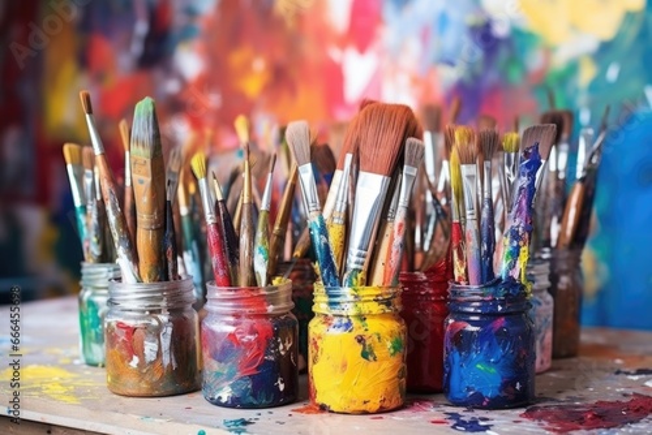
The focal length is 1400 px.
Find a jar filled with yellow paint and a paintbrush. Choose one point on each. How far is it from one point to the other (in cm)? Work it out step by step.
Jar filled with yellow paint: pixel (356, 349), depth ≈ 103.2 cm
Paintbrush: pixel (111, 201), depth ≈ 111.5 cm
Gap in the image plane ≈ 22.3 cm
Depth gap = 111.5 - 103.2 = 8.3 cm
Total distance = √(gap in the image plane² + depth gap²) = √(22.3² + 8.3²) = 23.8 cm
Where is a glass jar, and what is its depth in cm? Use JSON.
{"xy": [249, 347], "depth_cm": 105.5}
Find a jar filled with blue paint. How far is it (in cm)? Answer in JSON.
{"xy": [489, 347], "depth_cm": 103.9}
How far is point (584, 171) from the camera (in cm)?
126.9
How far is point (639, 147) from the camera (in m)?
1.406
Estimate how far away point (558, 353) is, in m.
1.252
